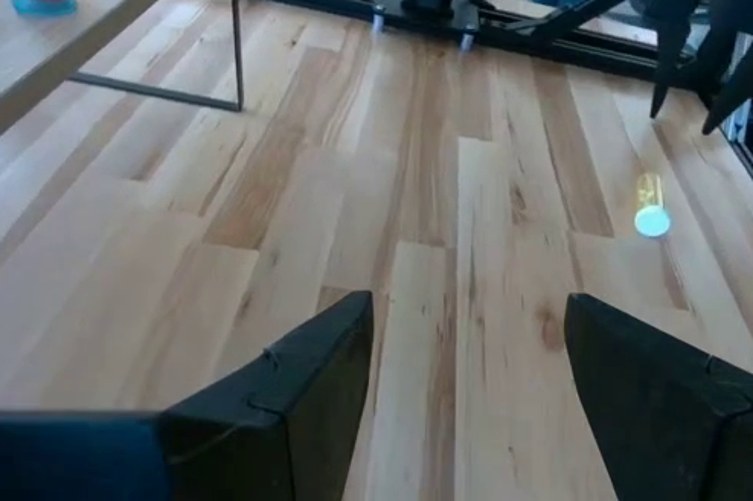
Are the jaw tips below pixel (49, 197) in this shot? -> yes
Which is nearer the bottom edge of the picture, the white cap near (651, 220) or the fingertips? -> the fingertips
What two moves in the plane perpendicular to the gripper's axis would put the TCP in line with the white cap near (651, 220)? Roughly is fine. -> right 18 centimetres, down 8 centimetres
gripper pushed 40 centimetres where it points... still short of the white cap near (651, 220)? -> no
